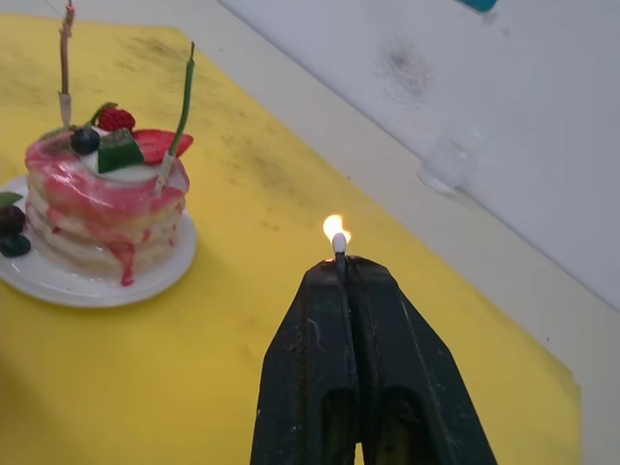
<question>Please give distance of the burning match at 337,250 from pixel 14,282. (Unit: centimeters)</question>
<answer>19.4 cm</answer>
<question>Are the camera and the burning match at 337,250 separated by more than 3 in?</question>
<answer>Yep</answer>
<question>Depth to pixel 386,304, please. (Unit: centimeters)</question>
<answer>7.3 cm</answer>
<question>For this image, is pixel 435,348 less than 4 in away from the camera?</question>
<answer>Yep</answer>
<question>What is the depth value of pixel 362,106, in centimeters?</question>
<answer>72.2 cm</answer>
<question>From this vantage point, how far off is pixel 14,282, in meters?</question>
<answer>0.201 m</answer>
